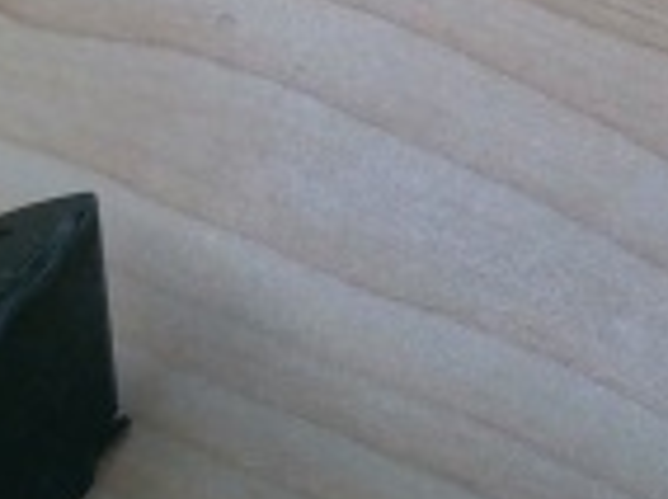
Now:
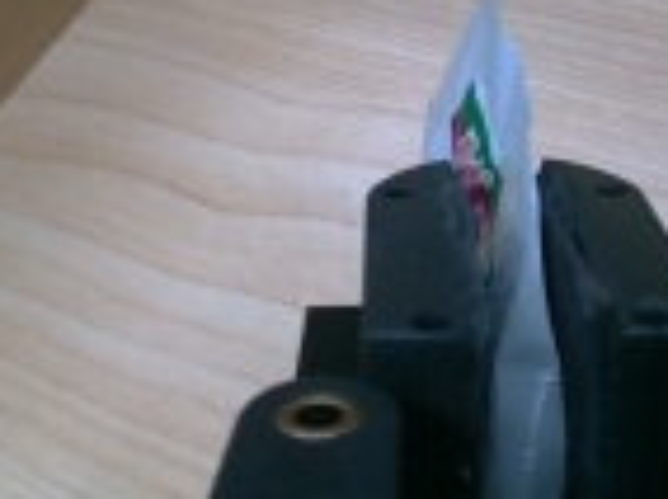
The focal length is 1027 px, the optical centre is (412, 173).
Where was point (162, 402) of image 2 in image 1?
out of view
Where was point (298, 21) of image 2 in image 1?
out of view
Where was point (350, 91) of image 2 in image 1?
out of view
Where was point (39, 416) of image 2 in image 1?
out of view
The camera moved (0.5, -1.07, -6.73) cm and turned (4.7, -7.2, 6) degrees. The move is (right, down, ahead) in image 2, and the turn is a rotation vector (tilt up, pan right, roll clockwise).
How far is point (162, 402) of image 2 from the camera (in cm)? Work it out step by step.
Match in image 1: out of view, so can't triangulate
Depth ≈ 17.7 cm
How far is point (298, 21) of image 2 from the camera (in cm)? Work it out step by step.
Match in image 1: out of view, so can't triangulate
Depth ≈ 22.2 cm
